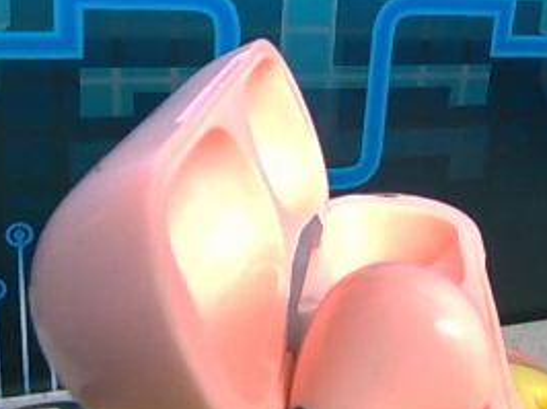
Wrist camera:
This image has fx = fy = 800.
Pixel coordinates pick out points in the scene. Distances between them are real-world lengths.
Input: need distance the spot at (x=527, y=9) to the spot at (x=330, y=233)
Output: approximately 56.3 centimetres
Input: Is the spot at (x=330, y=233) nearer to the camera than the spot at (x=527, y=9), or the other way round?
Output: the spot at (x=330, y=233)
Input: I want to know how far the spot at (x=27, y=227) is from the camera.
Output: approximately 56.3 centimetres
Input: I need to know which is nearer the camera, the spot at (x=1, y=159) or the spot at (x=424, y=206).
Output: the spot at (x=424, y=206)
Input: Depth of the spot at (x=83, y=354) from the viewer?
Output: approximately 5.3 centimetres
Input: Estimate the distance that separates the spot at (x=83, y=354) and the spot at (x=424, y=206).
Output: approximately 5.9 centimetres
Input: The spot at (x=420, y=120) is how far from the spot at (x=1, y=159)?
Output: approximately 30.1 centimetres
